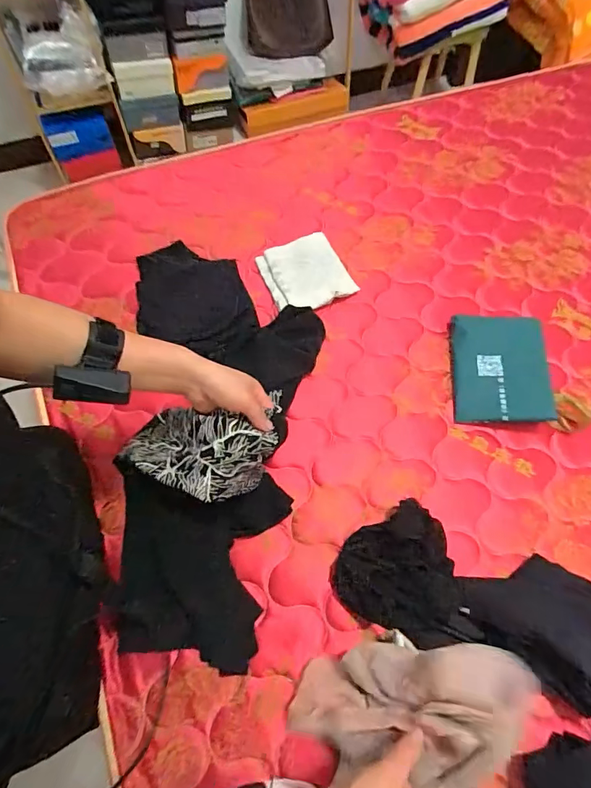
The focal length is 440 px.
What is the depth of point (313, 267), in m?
0.83
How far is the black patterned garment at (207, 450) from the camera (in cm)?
60.7
